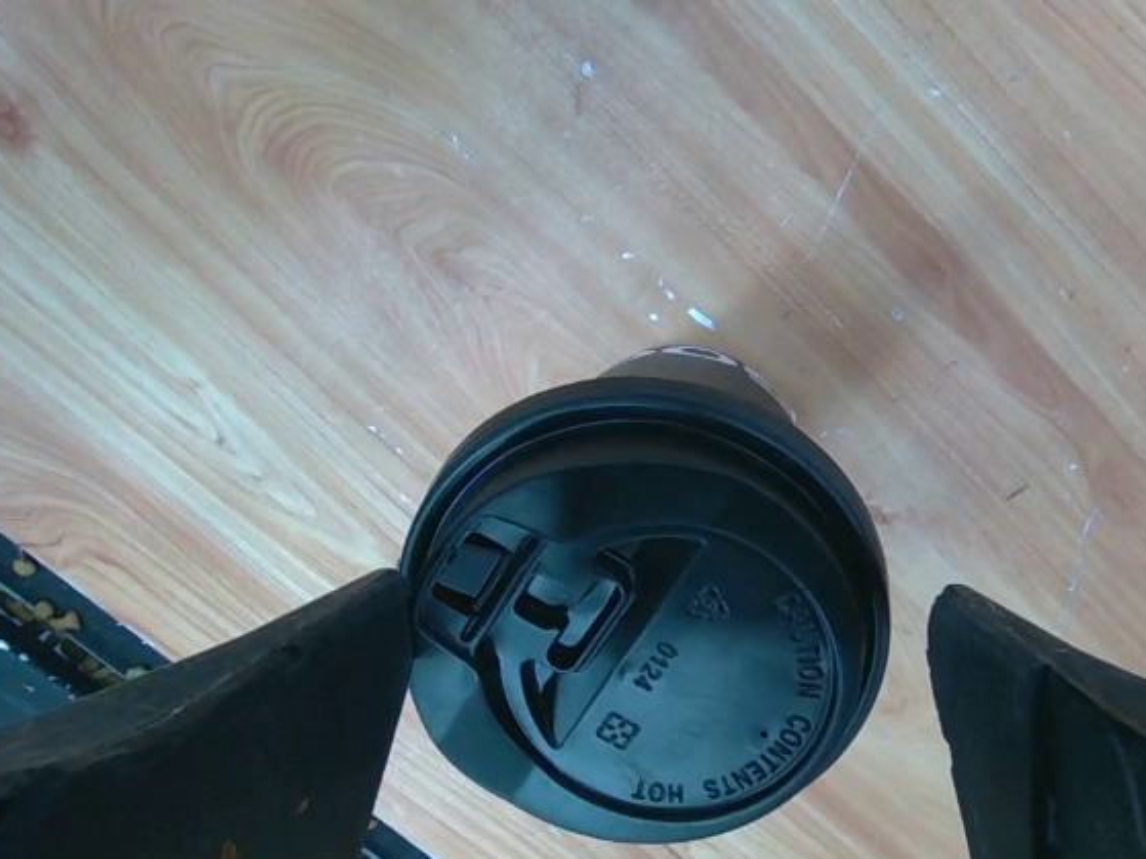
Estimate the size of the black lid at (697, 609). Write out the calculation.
Real size: about 7.8 cm
Edge pixels: (415, 609), (886, 609)
Apparent size = 886 - 415 = 471 px
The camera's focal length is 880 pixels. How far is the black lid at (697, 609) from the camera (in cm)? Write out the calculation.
Depth = focal length * real size / apparent size = 880 * 7.8 / 471 = 14.6 cm
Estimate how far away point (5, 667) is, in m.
0.304
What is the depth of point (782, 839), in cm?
30.9
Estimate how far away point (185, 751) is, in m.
0.084
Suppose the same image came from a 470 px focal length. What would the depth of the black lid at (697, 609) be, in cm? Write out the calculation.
Depth = focal length * real size / apparent size = 470 * 7.8 / 471 = 7.8 cm
